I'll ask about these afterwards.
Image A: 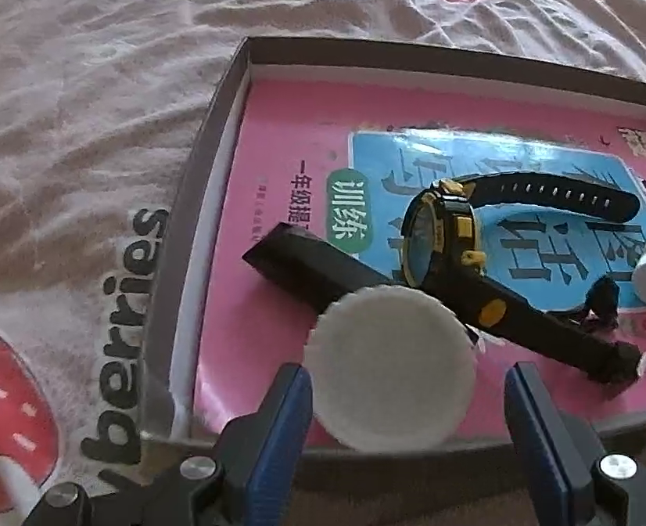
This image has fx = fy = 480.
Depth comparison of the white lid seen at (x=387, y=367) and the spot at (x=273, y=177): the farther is the spot at (x=273, y=177).
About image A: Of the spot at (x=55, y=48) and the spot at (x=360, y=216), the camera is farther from the spot at (x=55, y=48).
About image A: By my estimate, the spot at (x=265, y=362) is 16cm from the camera.
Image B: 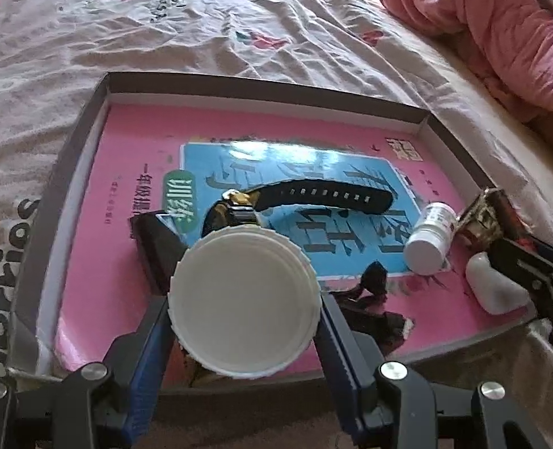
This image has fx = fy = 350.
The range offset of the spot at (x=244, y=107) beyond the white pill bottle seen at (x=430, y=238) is 9cm.
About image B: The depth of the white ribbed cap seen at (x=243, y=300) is 11cm.
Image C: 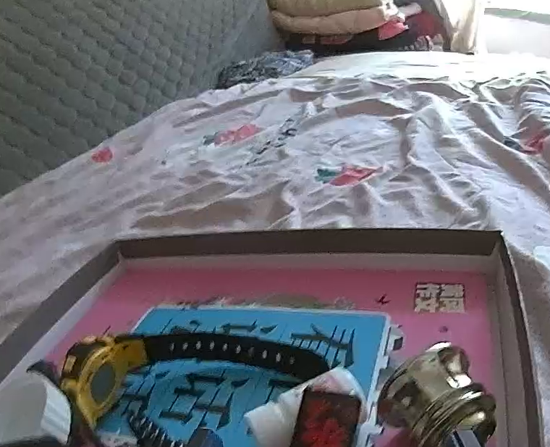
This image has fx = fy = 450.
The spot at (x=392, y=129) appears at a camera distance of 59cm.
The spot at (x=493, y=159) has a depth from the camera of 46cm.
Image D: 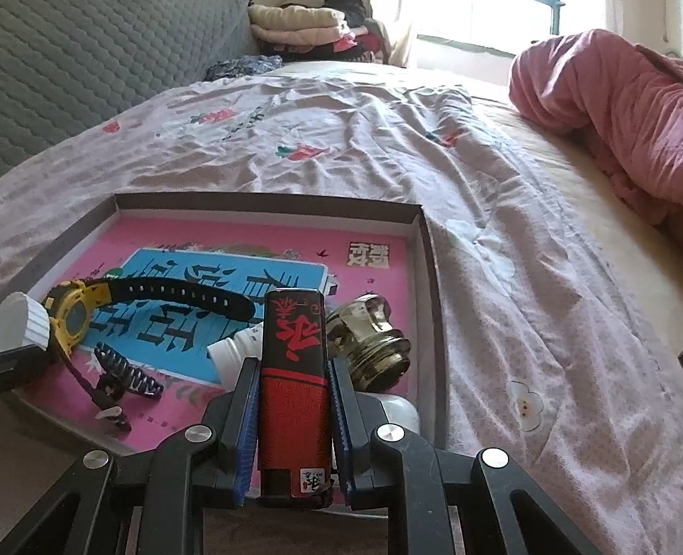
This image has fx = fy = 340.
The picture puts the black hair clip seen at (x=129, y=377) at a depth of 14cm.
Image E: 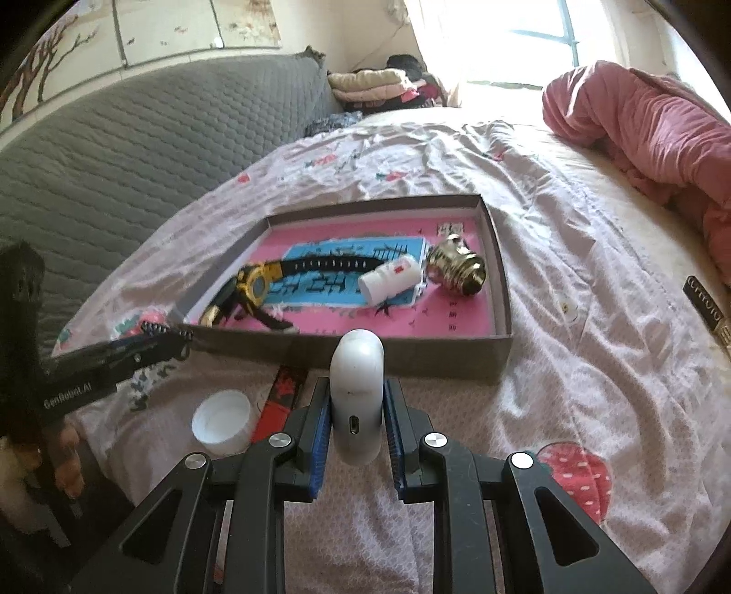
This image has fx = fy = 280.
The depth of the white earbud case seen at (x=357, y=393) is 10cm.
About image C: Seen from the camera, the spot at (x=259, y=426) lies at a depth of 16cm.
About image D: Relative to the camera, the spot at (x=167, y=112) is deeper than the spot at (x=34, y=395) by 49cm.
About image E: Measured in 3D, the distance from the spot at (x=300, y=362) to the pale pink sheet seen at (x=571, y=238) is 31cm.
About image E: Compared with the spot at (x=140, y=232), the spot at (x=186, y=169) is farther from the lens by 11cm.
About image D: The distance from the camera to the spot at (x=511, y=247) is 30cm.
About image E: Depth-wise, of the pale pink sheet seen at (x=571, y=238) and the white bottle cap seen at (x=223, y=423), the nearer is the white bottle cap.
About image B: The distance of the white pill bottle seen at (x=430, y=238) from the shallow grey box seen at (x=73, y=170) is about 21cm.
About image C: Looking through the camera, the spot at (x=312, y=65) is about 158cm away.
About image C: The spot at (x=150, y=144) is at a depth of 75cm.
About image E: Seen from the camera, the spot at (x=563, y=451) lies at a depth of 11cm.
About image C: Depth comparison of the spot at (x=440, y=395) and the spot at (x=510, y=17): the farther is the spot at (x=510, y=17).
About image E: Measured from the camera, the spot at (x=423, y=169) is 47cm away.
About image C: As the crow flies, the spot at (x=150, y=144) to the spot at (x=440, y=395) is 69cm.
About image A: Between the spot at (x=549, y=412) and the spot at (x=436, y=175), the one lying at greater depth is the spot at (x=436, y=175).
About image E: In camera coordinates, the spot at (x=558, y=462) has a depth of 11cm.
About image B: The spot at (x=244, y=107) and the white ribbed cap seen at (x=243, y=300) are 20cm apart.
